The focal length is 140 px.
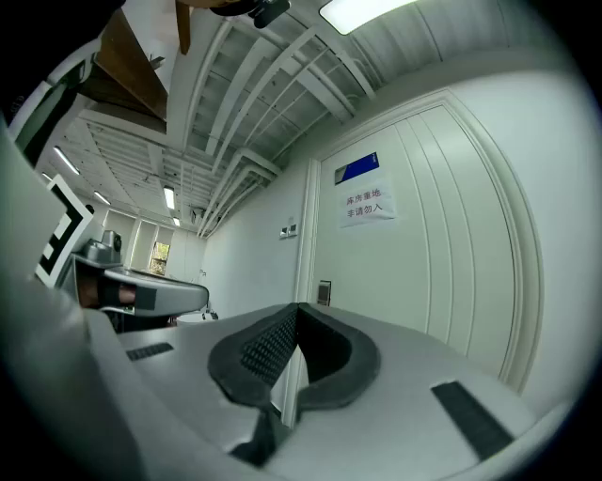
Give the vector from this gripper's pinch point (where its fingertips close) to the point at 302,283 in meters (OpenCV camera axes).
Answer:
(0.014, 0.224, 0.705)

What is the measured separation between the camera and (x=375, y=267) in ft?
1.805

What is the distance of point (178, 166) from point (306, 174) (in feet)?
7.331

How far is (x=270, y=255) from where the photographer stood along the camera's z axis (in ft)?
3.908

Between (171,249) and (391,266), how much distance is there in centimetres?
622.2

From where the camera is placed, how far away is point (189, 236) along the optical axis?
4578 millimetres

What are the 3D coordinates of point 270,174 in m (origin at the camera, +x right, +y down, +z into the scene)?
(-0.355, -0.718, 1.547)

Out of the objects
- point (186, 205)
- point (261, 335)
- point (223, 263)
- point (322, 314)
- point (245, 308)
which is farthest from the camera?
point (186, 205)

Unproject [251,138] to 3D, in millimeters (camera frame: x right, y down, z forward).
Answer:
(-554, -1096, 1360)

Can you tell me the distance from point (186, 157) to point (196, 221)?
2785mm

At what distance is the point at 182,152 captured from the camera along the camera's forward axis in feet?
4.402

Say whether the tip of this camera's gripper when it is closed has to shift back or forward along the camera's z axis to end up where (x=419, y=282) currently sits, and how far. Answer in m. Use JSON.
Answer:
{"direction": "forward", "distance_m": 0.304}

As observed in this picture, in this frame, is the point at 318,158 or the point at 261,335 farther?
the point at 318,158

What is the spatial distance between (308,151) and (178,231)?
5.661 metres

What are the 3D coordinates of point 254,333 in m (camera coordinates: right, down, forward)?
(-0.024, 0.051, 0.063)

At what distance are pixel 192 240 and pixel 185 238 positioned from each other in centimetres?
26.4

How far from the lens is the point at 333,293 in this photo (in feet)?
2.187

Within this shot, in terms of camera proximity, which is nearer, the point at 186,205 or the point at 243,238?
the point at 243,238

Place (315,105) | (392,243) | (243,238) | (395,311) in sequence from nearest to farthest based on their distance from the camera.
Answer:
(395,311), (392,243), (315,105), (243,238)

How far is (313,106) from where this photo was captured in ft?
3.282

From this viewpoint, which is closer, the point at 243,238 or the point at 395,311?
the point at 395,311

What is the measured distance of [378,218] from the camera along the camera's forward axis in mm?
591

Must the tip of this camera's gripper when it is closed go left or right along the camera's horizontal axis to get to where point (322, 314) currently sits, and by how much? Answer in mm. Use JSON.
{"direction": "right", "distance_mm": 21}

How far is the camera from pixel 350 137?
2.680 feet

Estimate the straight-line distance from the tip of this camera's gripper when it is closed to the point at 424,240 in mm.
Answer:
567

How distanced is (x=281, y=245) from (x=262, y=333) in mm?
1045

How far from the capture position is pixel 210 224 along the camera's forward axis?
3.310 meters
